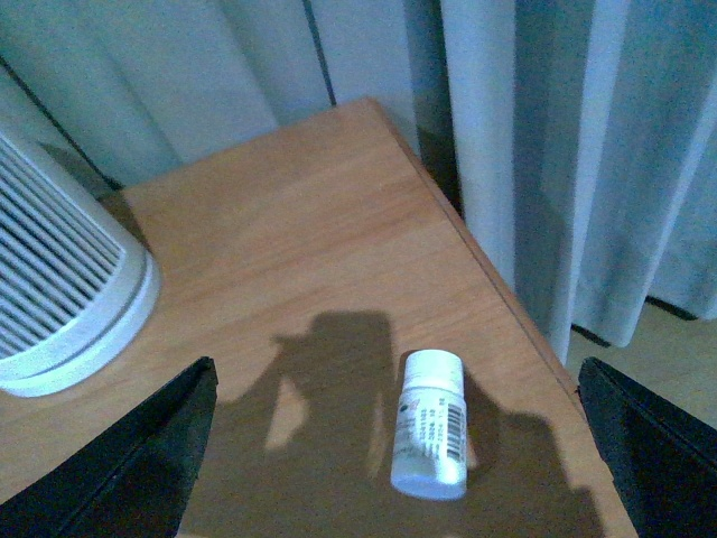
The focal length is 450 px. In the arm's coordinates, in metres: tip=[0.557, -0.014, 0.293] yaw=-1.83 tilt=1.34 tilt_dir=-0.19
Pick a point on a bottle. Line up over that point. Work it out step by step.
Bottle: at (431, 435)
Spot straight below the gripper: (457, 532)
Gap right in the image ≈ -0.002 m
Gap up in the image ≈ 0.027 m
Image right, in the arm's axes = (cos(yaw), sin(yaw)) = (cos(-1.83), sin(-1.83)) = (-0.256, -0.967)
Image up, in the arm's axes = (-sin(yaw), cos(yaw)) = (0.967, -0.256)
Move = gap right × image right + gap up × image up = -0.002 × (-0.256, -0.967) + 0.027 × (0.967, -0.256) = (0.027, -0.005) m
Goal = tip + move = (0.557, -0.014) + (0.027, -0.005) = (0.584, -0.019) m
Length of the move = √(0.027² + (-0.005)²) = 0.027 m
Lined up before moving (within 0.02 m)? 0.027 ≥ 0.02, so no
